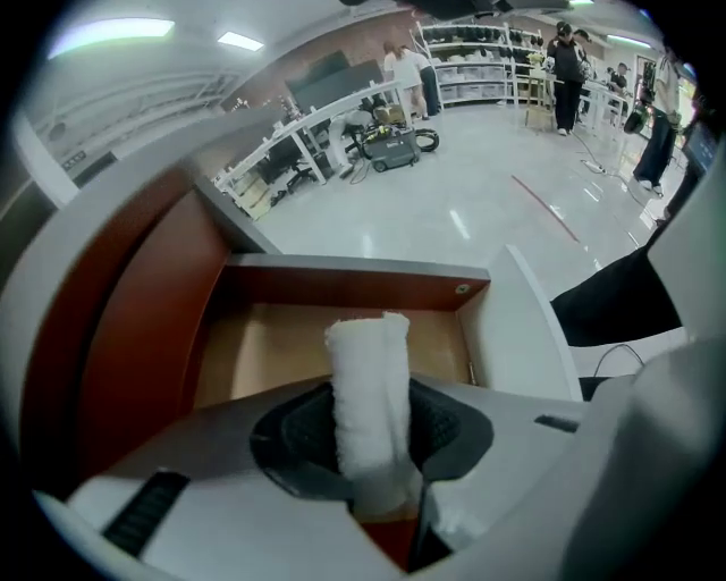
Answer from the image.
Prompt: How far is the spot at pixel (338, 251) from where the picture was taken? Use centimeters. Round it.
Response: 117

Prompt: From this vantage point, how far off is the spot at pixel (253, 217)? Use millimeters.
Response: 2325

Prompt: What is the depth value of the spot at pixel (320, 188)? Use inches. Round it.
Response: 75

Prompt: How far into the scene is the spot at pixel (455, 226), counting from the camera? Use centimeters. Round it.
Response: 89

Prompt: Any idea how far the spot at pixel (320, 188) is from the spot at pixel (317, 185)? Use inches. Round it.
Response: 8

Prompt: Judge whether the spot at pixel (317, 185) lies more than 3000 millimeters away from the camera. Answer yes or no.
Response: No

